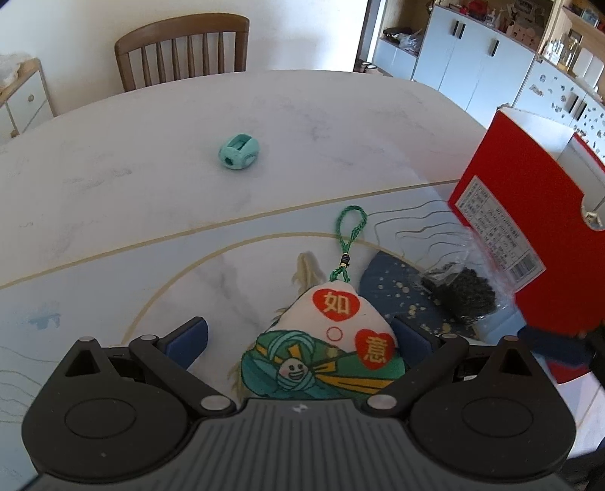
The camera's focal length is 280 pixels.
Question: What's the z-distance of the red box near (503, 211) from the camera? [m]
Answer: 0.185 m

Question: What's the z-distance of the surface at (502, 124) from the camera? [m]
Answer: 0.161 m

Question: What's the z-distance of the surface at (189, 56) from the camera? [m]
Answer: 0.765 m

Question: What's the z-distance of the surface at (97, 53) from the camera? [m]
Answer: 0.612 m

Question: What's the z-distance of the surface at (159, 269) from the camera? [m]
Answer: 0.171 m

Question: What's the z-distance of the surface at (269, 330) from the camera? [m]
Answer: 0.121 m

